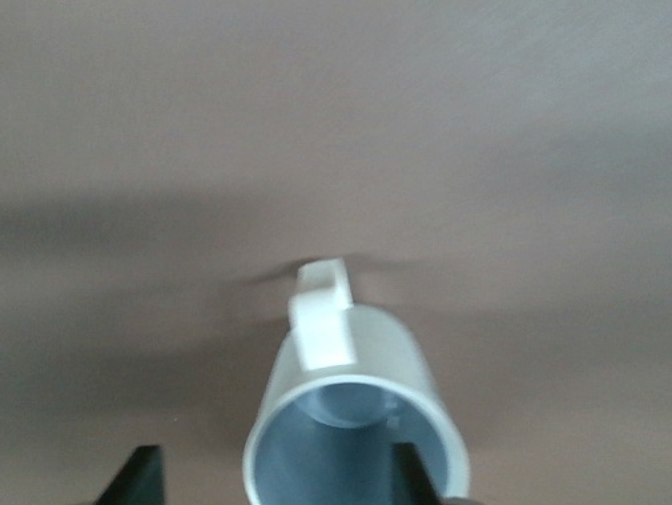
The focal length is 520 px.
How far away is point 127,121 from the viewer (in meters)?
0.255

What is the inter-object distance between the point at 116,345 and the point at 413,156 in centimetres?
19.0

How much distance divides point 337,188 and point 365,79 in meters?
0.053

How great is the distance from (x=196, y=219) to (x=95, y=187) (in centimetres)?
5.5

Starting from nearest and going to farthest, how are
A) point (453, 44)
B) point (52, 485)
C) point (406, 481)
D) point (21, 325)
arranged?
point (406, 481) → point (453, 44) → point (21, 325) → point (52, 485)

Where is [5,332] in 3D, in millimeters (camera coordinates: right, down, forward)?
(-188, 45, 281)

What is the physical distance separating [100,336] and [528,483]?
25.7cm

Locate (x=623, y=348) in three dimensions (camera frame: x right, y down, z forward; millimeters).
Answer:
(151, 51, 274)

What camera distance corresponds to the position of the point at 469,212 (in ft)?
0.856

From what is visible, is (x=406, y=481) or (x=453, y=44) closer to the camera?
(x=406, y=481)

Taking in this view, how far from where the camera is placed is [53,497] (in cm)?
30.4

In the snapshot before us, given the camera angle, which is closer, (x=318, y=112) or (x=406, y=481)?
(x=406, y=481)

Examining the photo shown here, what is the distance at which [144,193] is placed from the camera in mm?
262

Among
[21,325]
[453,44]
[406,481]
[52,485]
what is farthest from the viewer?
[52,485]

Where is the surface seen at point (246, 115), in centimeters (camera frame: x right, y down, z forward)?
(-4.4, -6.7, 25.3)

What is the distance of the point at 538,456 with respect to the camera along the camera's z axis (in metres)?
0.289

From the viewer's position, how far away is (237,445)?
29.2cm

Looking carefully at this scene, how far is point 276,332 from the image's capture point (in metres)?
0.276

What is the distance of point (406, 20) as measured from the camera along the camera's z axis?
24.3 cm

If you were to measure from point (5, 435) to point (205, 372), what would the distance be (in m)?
0.134

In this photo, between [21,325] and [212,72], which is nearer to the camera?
[212,72]

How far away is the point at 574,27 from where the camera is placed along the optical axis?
9.51 inches

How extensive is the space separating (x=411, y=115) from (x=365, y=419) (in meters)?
0.158
